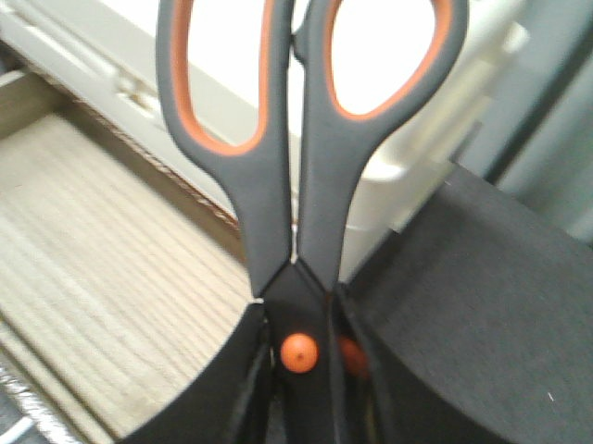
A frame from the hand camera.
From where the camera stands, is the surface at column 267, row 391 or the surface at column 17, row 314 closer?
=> The surface at column 267, row 391.
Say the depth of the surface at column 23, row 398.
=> 27.3 cm.
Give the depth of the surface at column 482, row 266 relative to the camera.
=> 40.6 cm.
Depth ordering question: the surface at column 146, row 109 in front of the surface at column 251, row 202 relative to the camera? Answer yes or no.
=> No.
